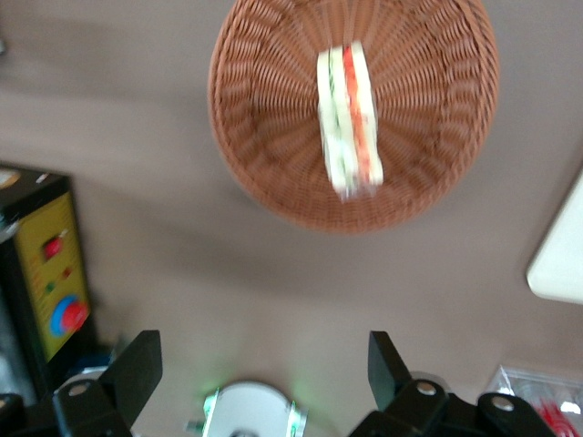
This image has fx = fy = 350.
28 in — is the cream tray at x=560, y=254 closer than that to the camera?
Yep.

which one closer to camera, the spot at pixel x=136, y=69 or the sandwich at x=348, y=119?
The sandwich at x=348, y=119.

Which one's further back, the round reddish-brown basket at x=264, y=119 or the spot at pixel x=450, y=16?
The round reddish-brown basket at x=264, y=119.

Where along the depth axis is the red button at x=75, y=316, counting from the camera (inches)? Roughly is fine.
20 in.

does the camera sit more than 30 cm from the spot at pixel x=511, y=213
Yep.

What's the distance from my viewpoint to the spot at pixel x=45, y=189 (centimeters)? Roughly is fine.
44 cm.

